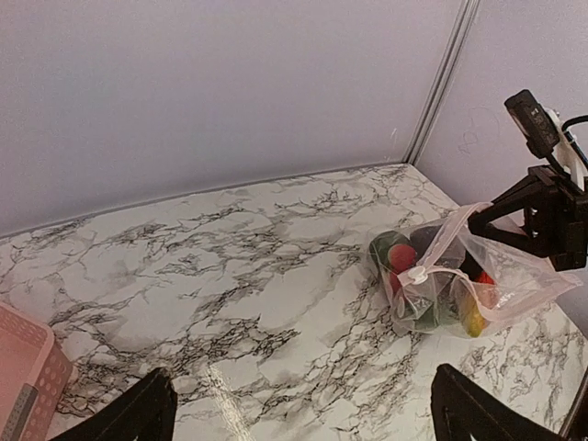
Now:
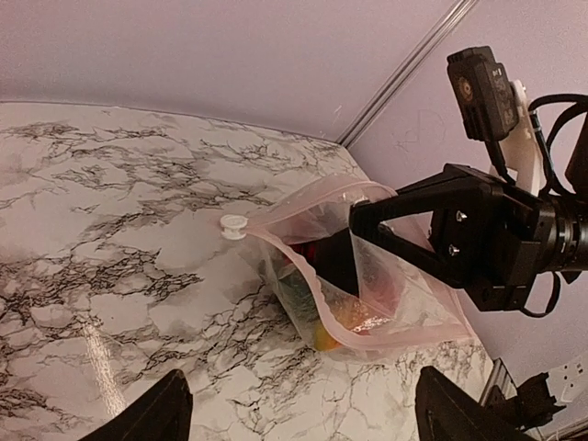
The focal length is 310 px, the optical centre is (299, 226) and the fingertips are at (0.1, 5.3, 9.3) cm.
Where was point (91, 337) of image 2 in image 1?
[215, 396]
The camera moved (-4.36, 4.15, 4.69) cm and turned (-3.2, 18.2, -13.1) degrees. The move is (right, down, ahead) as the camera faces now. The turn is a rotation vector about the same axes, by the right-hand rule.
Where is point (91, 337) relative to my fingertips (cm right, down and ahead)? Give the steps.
Match in image 1: (215, 396)
Lens distortion: too large to triangulate
Depth ≈ 21.5 cm
Right of the camera ≈ -18.0 cm
Down from the camera ≈ 9.6 cm
From the fingertips = (right, down, depth) − fingertips = (-18.0, 9.6, 21.5) − (0.1, 5.3, 9.3) = (-18.1, 4.3, 12.2) cm
Is that point where the fingertips would close? no
